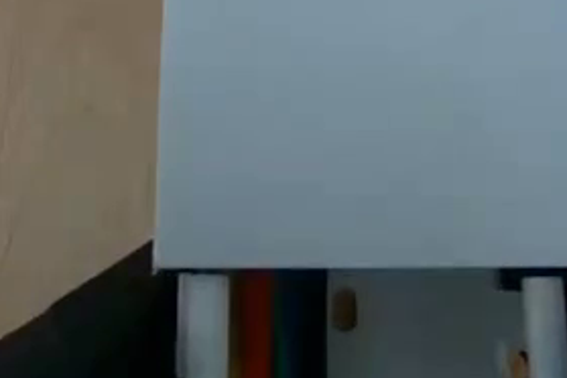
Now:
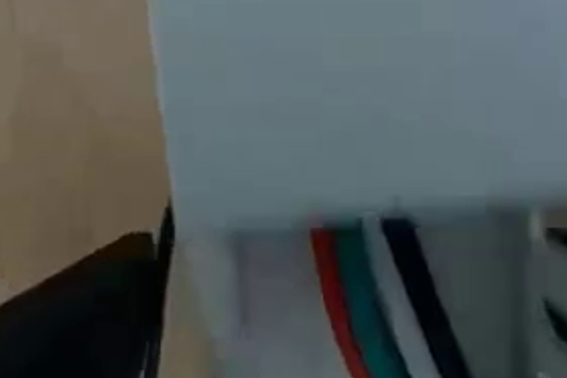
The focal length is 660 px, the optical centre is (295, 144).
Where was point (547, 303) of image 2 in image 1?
on the gripper
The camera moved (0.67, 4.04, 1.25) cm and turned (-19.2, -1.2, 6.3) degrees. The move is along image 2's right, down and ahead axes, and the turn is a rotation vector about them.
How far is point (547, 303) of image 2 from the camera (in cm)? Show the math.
Match in image 1: it moves with the camera, so can't triangulate
Depth ≈ 9.9 cm
